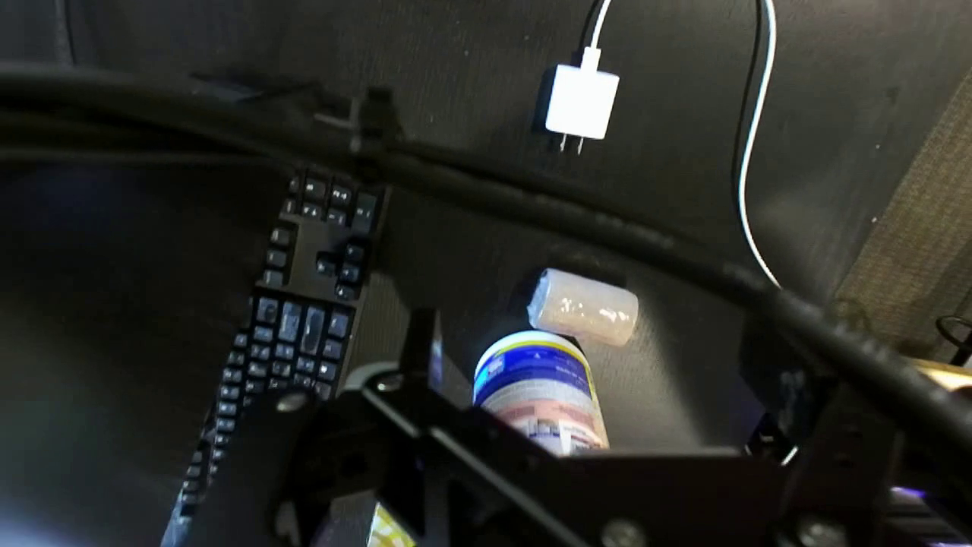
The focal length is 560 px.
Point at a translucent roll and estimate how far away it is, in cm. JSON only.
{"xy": [585, 306], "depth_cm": 43.6}
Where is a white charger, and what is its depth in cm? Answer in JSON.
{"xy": [582, 100], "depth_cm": 39.2}
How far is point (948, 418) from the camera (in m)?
0.110
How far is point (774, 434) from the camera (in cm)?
54.6
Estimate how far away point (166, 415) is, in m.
0.382
